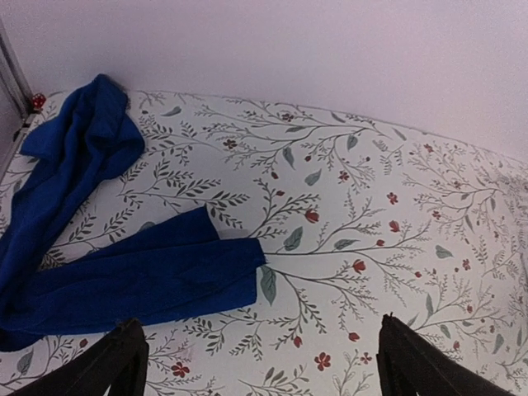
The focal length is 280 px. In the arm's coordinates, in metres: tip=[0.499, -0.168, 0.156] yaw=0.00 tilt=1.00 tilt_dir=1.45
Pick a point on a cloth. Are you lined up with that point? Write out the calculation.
Cloth: pixel (173, 271)
Going straight down, the gripper lands at: (231, 342)
Offset right in the image ≈ -0.054 m
Offset up in the image ≈ 0.059 m
Image right, in the arm's axes = (cos(yaw), sin(yaw)) = (cos(0.00), sin(0.00)) = (1.000, 0.000)
Image up, in the arm's axes = (-sin(yaw), cos(yaw)) = (0.000, 1.000)
Move = offset right × image right + offset up × image up = -0.054 × (1.000, 0.000) + 0.059 × (0.000, 1.000) = (-0.054, 0.059) m
Goal = tip + move = (0.499, -0.168) + (-0.054, 0.059) = (0.445, -0.109) m
Length of the move = √((-0.054)² + 0.059²) = 0.080 m
Lined up (within 0.02 m)? 0.080 ≥ 0.02, so no
